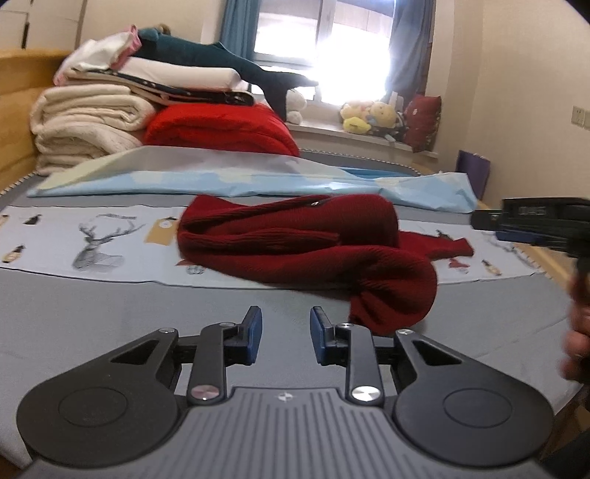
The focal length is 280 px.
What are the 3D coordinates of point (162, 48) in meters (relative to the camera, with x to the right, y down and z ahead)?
(-0.535, -0.846, 0.849)

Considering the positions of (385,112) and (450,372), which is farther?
(385,112)

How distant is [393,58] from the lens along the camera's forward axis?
5.412ft

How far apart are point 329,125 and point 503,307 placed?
1.399 metres

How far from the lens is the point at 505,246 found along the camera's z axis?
76.2 centimetres

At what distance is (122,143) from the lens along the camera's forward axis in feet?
2.679

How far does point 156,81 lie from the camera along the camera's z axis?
2.744 ft

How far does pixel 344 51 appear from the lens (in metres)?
1.887

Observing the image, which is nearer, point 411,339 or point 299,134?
point 411,339

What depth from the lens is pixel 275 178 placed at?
92.6 centimetres

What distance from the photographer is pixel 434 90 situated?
141.2cm

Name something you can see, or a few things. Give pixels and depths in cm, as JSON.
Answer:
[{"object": "dark red ribbed knit sweater", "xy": [306, 243], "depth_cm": 49.8}, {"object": "grey mattress", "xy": [111, 324], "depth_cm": 34.1}, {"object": "pale deer-printed cloth", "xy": [96, 240], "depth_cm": 51.8}]

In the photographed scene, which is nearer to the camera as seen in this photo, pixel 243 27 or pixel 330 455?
pixel 330 455

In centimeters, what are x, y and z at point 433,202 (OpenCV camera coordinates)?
(56.7, -17.3, 95.8)

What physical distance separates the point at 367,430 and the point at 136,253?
0.561m

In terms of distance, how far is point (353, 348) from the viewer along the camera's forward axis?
0.278ft

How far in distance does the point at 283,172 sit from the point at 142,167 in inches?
19.95

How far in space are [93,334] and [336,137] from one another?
1459 millimetres
